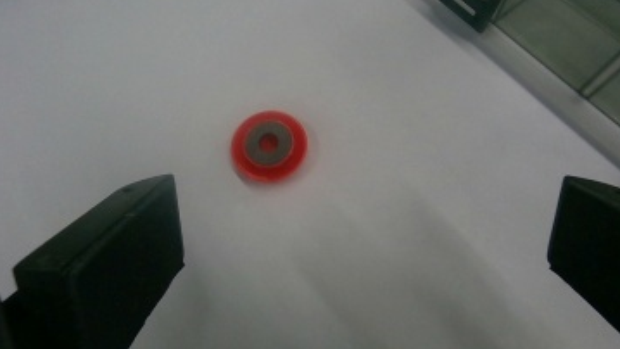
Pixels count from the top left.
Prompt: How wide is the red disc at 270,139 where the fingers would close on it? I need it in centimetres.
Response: 2.8 centimetres.

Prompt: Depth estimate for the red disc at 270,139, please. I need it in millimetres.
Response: 143 millimetres.

